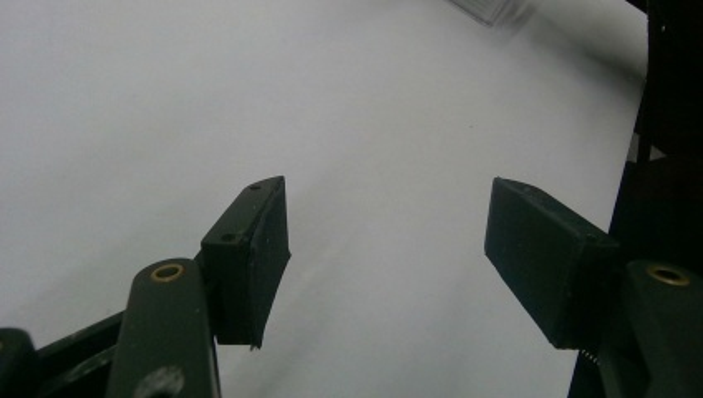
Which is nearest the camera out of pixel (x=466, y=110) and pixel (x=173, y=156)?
pixel (x=173, y=156)
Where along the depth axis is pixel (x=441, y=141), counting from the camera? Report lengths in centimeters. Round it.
roughly 24 cm
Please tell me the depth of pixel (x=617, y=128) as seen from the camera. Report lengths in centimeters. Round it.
roughly 30 cm
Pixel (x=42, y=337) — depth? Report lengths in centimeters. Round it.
roughly 13 cm
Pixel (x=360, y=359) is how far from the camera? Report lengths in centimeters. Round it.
roughly 16 cm
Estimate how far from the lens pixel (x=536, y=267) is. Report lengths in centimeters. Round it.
roughly 8 cm
